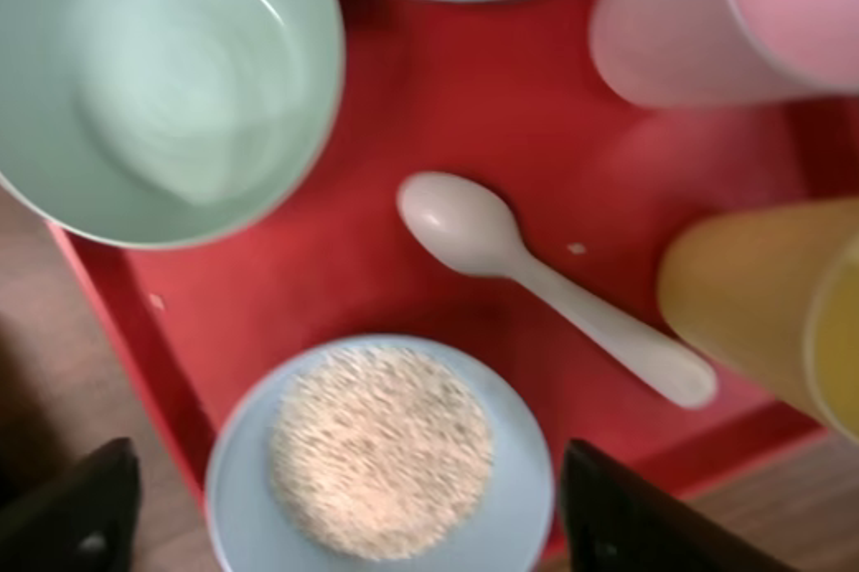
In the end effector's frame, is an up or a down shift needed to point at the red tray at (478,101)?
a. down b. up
b

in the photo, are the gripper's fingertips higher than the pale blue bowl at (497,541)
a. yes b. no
a

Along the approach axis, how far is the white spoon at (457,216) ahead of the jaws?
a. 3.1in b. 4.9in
b

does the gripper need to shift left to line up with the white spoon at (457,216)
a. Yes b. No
b

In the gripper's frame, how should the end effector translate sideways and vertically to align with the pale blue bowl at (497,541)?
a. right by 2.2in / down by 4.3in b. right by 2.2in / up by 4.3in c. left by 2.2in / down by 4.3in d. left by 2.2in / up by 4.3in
a

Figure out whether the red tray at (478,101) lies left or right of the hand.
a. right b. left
a

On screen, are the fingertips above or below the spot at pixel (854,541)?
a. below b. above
b

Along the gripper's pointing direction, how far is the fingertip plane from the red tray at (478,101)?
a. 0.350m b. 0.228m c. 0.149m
c

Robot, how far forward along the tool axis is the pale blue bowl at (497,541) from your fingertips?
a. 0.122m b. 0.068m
b

